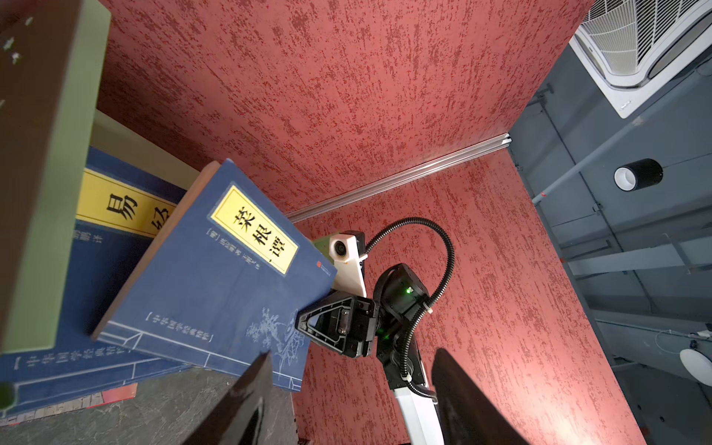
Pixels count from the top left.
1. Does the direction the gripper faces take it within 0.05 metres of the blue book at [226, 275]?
no
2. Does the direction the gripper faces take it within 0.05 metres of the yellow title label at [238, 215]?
no
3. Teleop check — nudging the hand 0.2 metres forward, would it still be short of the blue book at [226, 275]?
no
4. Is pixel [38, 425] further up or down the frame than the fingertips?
down
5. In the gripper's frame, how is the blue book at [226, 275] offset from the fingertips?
0.099 metres left, 0.035 metres down, 0.093 metres forward
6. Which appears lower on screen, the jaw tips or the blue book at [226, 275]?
the jaw tips
